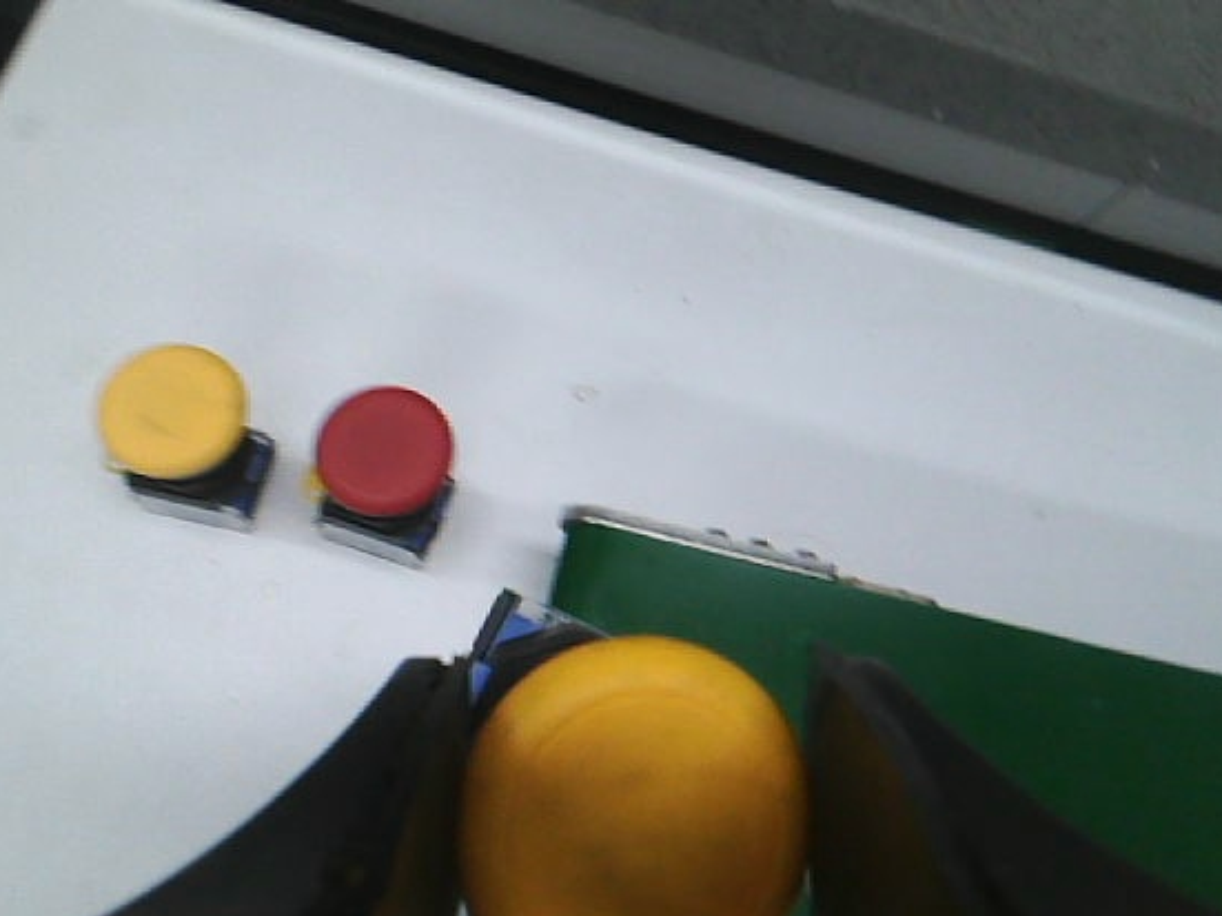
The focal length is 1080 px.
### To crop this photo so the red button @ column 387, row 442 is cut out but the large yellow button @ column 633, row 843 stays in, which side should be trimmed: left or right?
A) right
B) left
B) left

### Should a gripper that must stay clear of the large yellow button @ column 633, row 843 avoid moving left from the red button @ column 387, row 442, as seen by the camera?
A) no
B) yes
A) no

